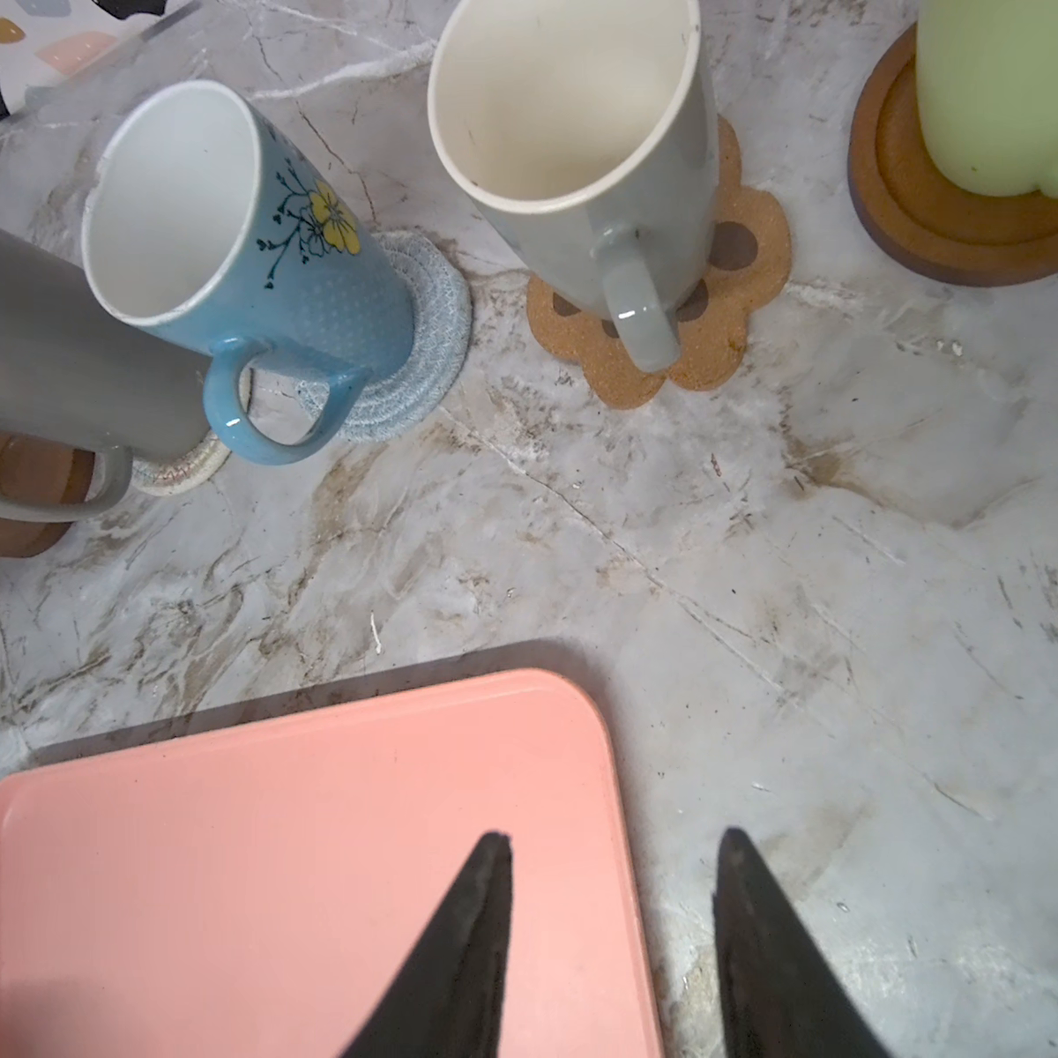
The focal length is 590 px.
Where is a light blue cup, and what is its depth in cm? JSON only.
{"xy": [317, 314], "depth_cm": 22.7}
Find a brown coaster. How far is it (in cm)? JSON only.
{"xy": [975, 240], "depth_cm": 21.9}
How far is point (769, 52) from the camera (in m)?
0.262
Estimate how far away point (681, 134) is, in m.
0.158
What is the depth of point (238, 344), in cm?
21.3
